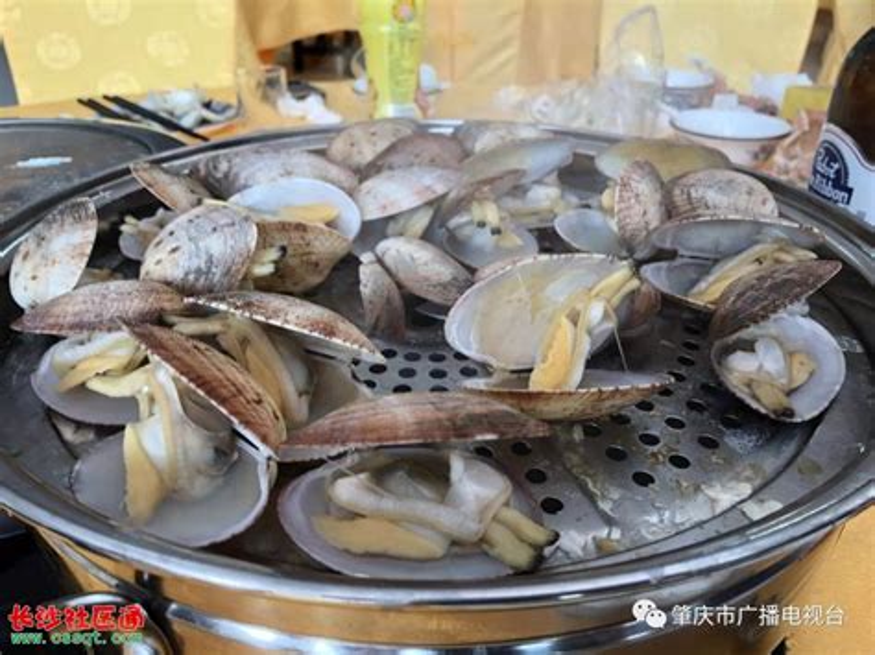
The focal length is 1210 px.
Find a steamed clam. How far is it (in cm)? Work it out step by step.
Position in the image: (722, 253)
Edge pixels: (641, 273), (818, 231)
Size in pixels = sqrt((818 - 641)**2 + (273 - 231)**2) = 182 px
Physical size ~ 8.2 cm
Distance = focal length * physical size / size in pixels = 1210 * 8.2 / 182 = 54.5 cm
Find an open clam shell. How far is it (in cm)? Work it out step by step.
Position in the image: (410, 425)
Edge pixels: (290, 436), (543, 423)
Size in pixels = sqrt((543 - 290)**2 + (436 - 423)**2) = 253 px
Physical size ~ 8.5 cm
Distance = focal length * physical size / size in pixels = 1210 * 8.5 / 253 = 40.7 cm
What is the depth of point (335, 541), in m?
0.407
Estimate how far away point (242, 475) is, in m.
0.440
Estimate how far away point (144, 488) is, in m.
0.421
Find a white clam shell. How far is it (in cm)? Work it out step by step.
Position in the image: (176, 512)
Edge pixels: (71, 484), (266, 504)
Size in pixels = sqrt((266 - 71)**2 + (504 - 484)**2) = 196 px
Physical size ~ 6.9 cm
Distance = focal length * physical size / size in pixels = 1210 * 6.9 / 196 = 42.6 cm
